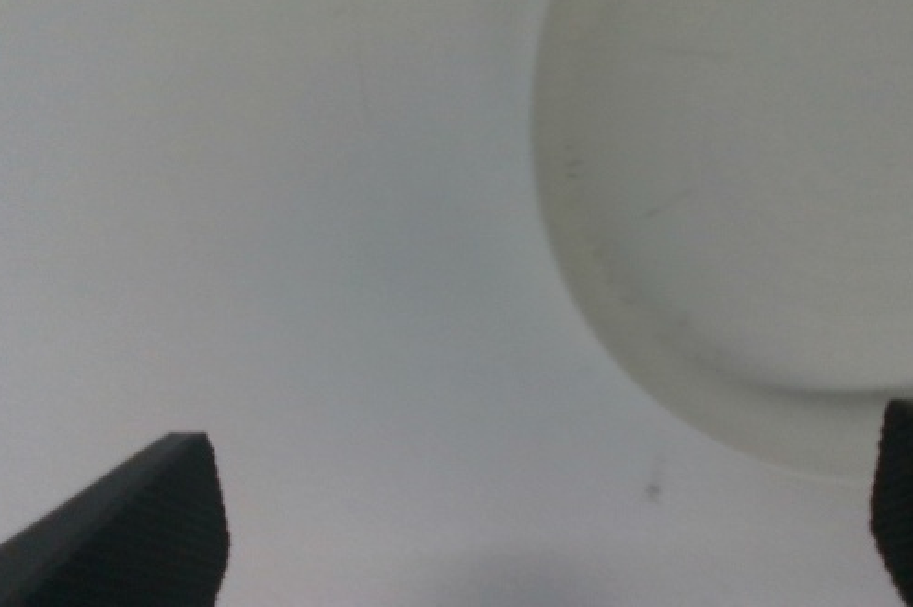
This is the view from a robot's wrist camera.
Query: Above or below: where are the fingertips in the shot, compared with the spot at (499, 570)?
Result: Above.
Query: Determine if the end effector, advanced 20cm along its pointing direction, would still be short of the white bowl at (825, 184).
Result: No.
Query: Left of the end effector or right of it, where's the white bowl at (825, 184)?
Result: Right.
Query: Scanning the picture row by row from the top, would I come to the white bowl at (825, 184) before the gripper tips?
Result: Yes.
